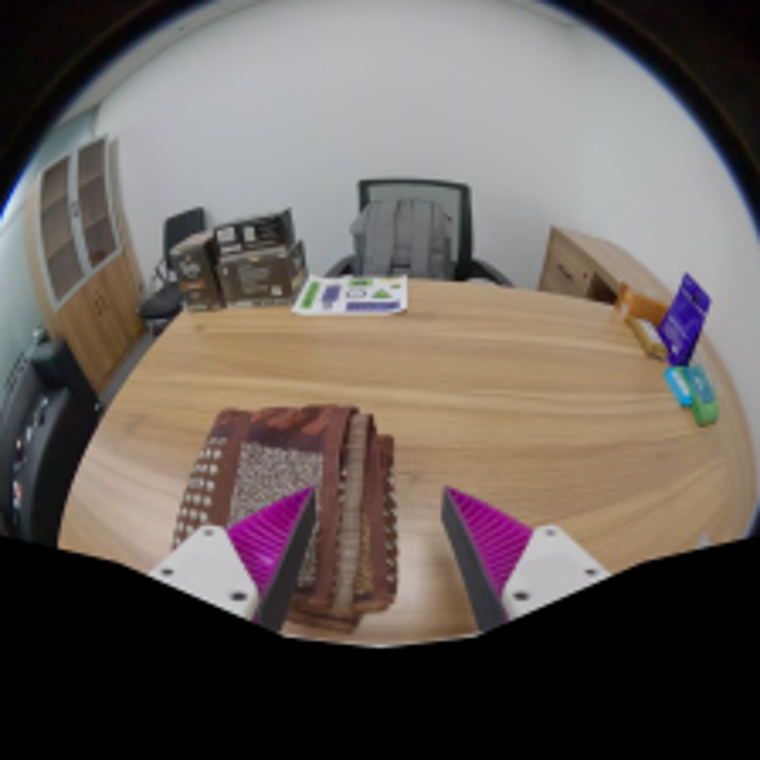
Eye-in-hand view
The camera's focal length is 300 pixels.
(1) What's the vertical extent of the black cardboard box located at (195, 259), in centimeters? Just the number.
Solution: 14.3
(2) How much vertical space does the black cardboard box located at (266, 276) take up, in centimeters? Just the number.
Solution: 9.9
